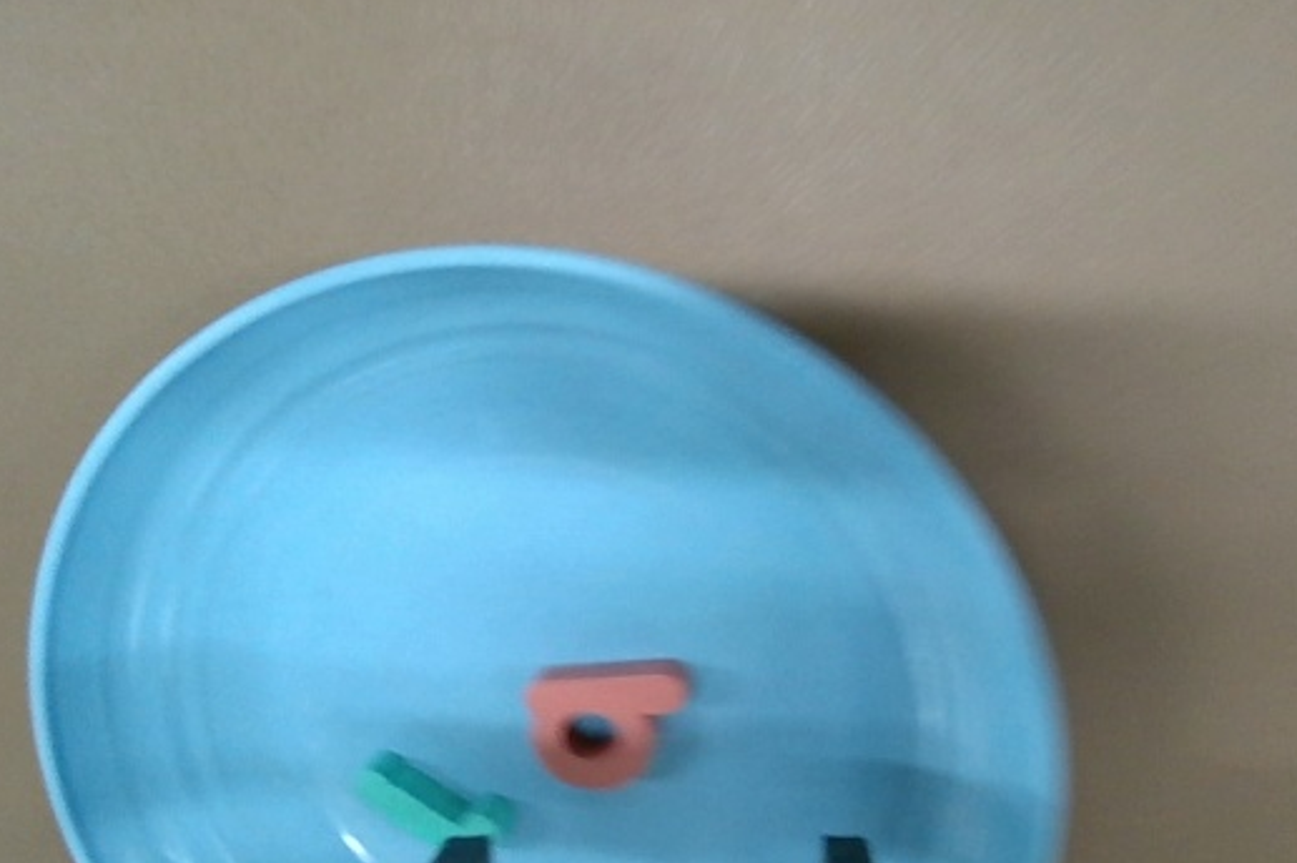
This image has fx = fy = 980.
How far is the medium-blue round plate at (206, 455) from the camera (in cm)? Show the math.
Actual size ~ 19.0 cm
Opposite edges: (31, 678), (1052, 678)
Size in the image = 1052 - 31 = 1021 px
Depth = focal length * actual size / size in the image = 980 * 19.0 / 1021 = 18.2 cm
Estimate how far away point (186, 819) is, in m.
0.201
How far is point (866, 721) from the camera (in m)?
0.186
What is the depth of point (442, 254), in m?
0.156
